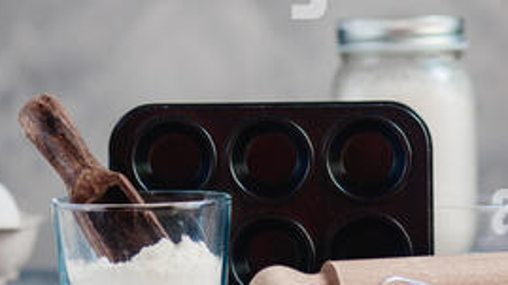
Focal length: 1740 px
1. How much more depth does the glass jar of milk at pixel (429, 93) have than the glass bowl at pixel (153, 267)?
by 0.21 m
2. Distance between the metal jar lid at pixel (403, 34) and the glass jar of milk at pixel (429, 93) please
My estimate is 0.05 m.
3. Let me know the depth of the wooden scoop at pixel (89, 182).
That's 1.30 m.
